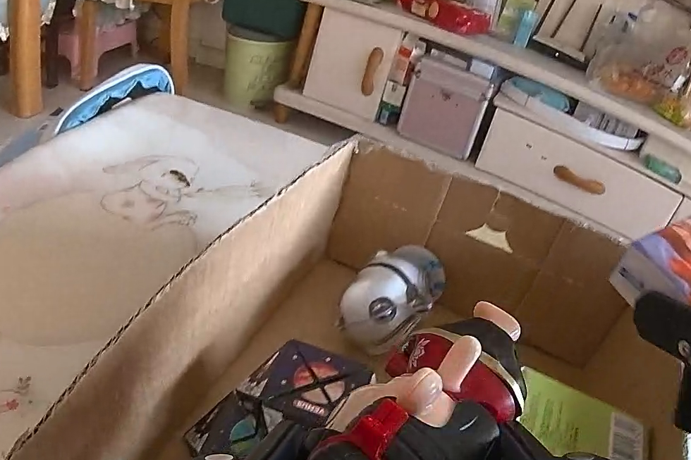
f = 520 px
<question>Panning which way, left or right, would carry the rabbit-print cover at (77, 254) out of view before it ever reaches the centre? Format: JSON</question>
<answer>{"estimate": "right"}</answer>
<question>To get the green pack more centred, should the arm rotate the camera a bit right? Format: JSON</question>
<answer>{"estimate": "yes"}</answer>
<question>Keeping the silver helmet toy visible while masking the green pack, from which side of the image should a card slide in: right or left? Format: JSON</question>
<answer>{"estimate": "right"}</answer>
